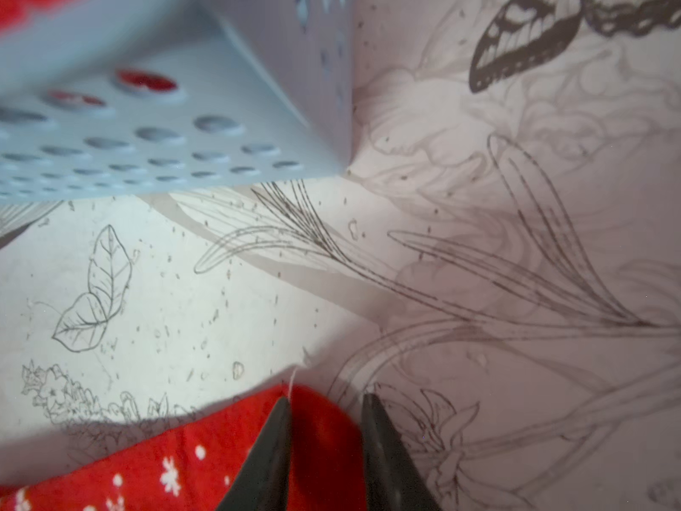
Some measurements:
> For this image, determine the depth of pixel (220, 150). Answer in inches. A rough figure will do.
3 inches
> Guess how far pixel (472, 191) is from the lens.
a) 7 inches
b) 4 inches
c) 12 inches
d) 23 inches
b
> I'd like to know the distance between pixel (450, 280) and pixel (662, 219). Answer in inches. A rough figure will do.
2 inches
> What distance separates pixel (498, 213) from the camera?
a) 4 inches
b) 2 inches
a
